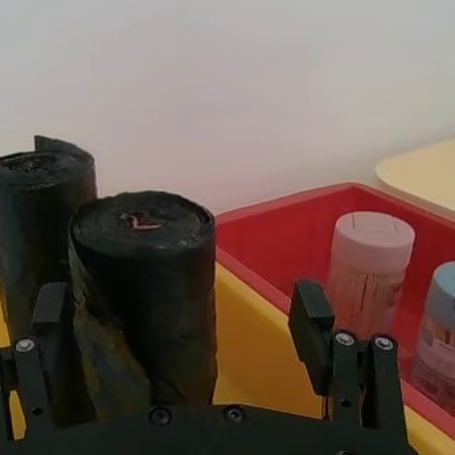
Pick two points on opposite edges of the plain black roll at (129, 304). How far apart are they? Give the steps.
True size ≈ 4.5 cm
Edges: (75, 305), (212, 303)
Apparent size = √((212 − 75)² + (305 − 303)²) = 137 px
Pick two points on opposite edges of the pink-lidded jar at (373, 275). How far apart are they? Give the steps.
True size ≈ 4.6 cm
Edges: (329, 268), (402, 280)
Apparent size = √((402 − 329)² + (280 − 268)²) = 74 px
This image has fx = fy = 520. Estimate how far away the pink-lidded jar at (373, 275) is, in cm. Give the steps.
Distance from the camera = focal length × true size / apparent size = 520 × 4.6 / 74 = 32.3 cm
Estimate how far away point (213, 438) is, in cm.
10.8
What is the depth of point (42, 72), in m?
0.35
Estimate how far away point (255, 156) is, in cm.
47.4
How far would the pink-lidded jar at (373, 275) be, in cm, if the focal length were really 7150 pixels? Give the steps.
Distance from the camera = focal length × true size / apparent size = 7150 × 4.6 / 74 = 444.5 cm
